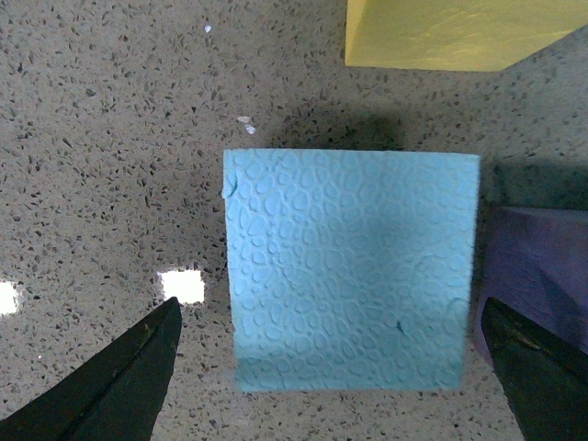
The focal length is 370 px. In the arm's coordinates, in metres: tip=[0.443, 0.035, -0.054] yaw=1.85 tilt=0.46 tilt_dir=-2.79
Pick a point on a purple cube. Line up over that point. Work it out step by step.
Purple cube: pixel (536, 266)
Going straight down, the gripper lands at: (323, 307)
Offset right in the image ~ 0.061 m
Offset up in the image ~ 0.012 m
Image right, in the arm's axes = (cos(yaw), sin(yaw)) = (cos(1.85), sin(1.85)) = (-0.276, 0.961)
Image up, in the arm's axes = (-sin(yaw), cos(yaw)) = (-0.961, -0.276)
Move = offset right * image right + offset up * image up = 0.061 * (-0.276, 0.961) + 0.012 * (-0.961, -0.276) = (-0.028, 0.055) m
Goal = tip + move = (0.443, 0.035) + (-0.028, 0.055) = (0.415, 0.090) m
Length of the move = sqrt((-0.028)**2 + 0.055**2) = 0.062 m
Lined up before the move (within 0.02 m)? 0.062 >= 0.02, so no
